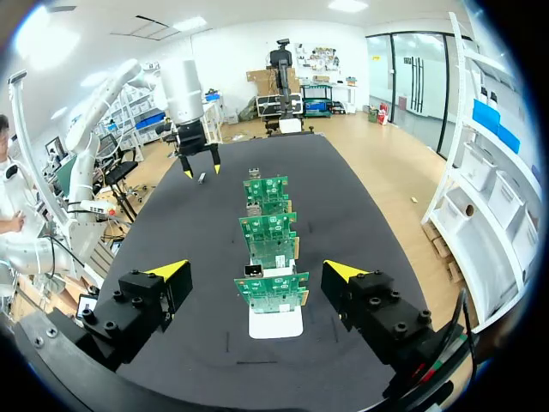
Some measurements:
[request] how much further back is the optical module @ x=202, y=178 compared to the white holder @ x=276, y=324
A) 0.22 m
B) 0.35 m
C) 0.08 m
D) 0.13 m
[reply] B
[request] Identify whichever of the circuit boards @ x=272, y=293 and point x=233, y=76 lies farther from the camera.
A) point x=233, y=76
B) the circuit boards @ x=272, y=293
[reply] A
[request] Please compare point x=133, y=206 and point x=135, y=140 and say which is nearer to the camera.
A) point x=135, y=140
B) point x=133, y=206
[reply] B
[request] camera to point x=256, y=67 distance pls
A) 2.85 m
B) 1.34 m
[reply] A
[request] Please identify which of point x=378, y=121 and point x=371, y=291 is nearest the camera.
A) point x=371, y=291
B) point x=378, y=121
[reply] A
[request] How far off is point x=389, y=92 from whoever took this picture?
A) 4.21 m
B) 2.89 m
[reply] B
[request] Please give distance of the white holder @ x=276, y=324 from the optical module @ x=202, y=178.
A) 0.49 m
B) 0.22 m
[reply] A
